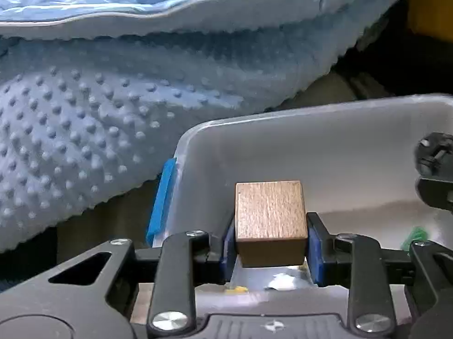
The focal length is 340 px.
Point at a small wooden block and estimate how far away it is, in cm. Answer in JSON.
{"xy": [270, 222], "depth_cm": 13.3}
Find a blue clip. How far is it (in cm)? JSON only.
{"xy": [161, 204], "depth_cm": 24.6}
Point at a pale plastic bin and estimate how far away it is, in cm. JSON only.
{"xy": [331, 137], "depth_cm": 33.1}
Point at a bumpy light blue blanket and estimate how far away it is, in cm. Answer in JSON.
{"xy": [87, 100], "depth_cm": 31.2}
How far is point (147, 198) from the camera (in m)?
0.37
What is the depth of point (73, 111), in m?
0.31
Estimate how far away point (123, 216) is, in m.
0.36
